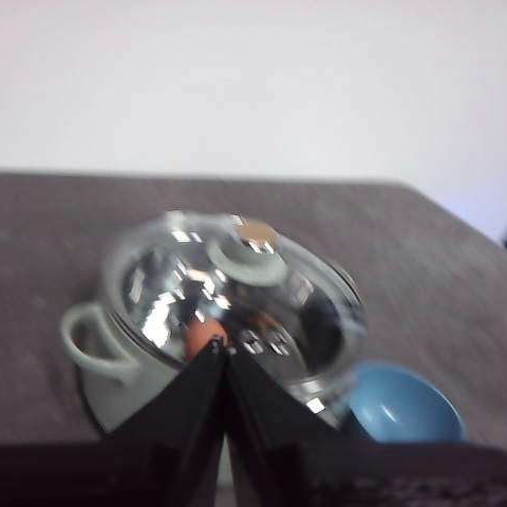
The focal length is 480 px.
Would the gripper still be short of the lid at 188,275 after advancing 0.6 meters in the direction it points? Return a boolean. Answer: false
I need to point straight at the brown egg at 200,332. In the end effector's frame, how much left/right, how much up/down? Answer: 0.02 meters to the left / 0.16 meters down
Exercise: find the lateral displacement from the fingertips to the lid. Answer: 0.04 meters to the left
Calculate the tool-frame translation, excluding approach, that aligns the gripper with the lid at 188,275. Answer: 0.04 meters to the left / 0.12 meters down
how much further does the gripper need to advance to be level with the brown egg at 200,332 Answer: about 0.29 meters
